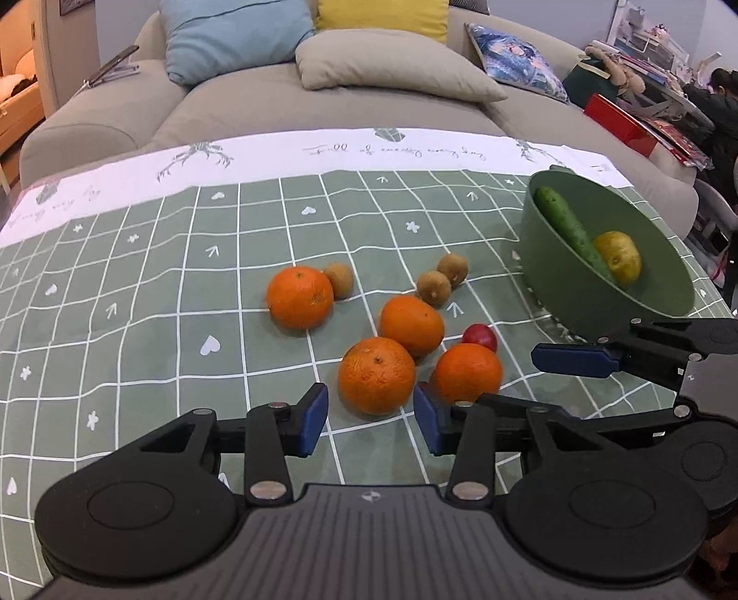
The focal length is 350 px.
(1) Give me the difference in range between pixel (630, 226) and the green checked tablecloth at (138, 286), the first being farther. Report lengths in millimeters. Answer in JSON.
Solution: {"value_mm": 52}
(2) Work out how far pixel (227, 264) is from the camera's viewpoint. Report lengths in millimeters. Answer in JSON.
Solution: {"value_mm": 272}
(3) Checking: how far is pixel (272, 215) from my camera right now? Report lengths in millimeters. Answer in JSON.
Solution: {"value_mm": 322}
